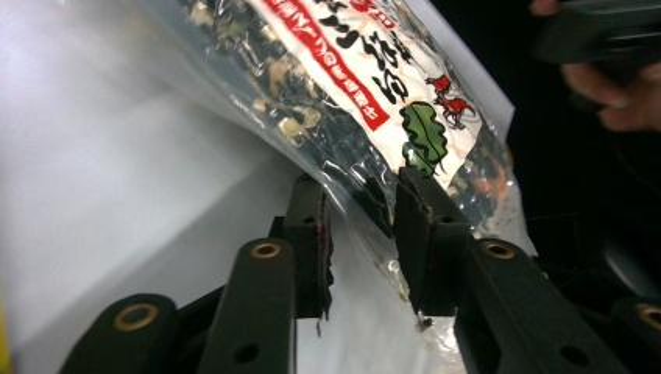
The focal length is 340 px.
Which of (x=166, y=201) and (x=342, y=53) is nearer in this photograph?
(x=166, y=201)

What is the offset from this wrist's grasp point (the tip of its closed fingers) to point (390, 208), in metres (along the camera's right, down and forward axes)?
(0.008, -0.001, -0.013)

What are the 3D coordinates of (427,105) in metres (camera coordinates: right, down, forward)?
(0.042, -0.035, 0.146)

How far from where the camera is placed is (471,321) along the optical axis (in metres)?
0.07

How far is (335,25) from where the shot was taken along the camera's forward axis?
12.7 cm

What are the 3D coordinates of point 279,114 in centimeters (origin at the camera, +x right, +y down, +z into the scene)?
(-1.4, -2.0, 9.4)

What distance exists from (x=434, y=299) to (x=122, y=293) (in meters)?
0.08

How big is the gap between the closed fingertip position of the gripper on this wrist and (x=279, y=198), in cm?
3.1

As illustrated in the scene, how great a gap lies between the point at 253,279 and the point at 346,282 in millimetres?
73

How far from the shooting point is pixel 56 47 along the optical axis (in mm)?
100

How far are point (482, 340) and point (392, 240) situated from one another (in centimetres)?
3.8

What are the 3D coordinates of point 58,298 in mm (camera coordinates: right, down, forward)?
(-63, 26, 77)

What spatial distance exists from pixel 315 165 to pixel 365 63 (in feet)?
0.18

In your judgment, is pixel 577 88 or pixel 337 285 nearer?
pixel 337 285

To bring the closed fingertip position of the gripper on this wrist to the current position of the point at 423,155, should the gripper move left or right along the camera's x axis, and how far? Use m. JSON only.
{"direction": "right", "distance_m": 0.024}

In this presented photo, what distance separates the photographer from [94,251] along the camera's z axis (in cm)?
8.5

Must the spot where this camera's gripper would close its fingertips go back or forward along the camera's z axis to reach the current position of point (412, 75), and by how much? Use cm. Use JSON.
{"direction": "forward", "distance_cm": 3.1}

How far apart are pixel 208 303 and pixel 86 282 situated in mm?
39

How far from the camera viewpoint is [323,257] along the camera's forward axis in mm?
80

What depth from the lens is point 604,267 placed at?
26.2 cm

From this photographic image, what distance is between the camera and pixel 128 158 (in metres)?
0.10

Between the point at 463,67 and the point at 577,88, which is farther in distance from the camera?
the point at 463,67

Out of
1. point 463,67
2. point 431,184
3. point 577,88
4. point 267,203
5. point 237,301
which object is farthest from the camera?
point 463,67

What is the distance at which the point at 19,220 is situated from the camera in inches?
3.10

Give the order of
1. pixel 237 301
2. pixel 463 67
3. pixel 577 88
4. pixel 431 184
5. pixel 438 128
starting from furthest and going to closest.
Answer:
pixel 463 67 → pixel 577 88 → pixel 438 128 → pixel 431 184 → pixel 237 301

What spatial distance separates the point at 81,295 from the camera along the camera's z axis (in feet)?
0.26
